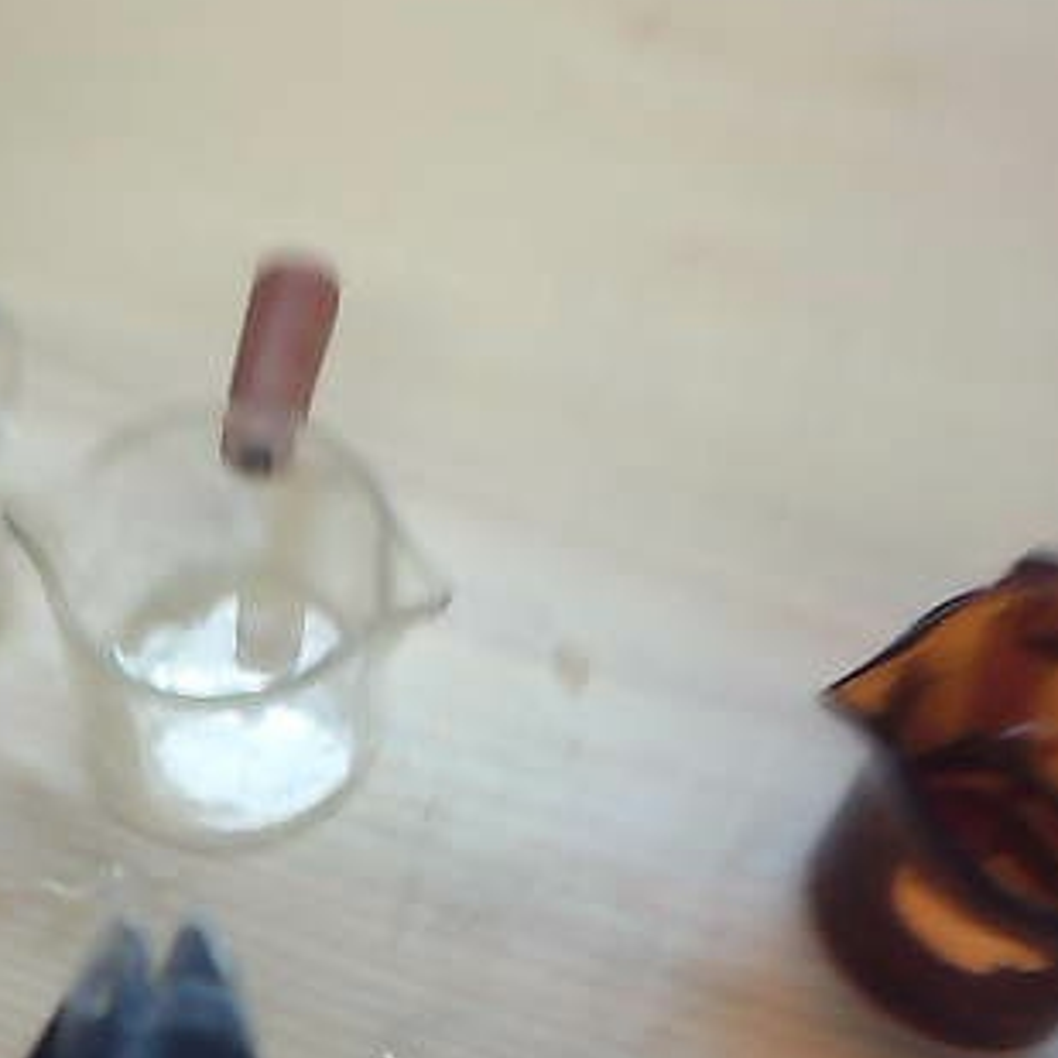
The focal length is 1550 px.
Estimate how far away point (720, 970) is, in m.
0.28
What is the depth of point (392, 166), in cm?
39.9
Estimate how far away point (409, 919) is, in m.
0.28
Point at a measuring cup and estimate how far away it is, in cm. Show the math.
Location: (231, 604)
Edge pixels: (74, 670), (419, 558)
Size in pixels = √((419 - 74)² + (670 - 558)²) = 363 px
True size ≈ 7.5 cm
Distance from the camera = focal length · true size / size in pixels = 1550 · 7.5 / 363 = 32.0 cm
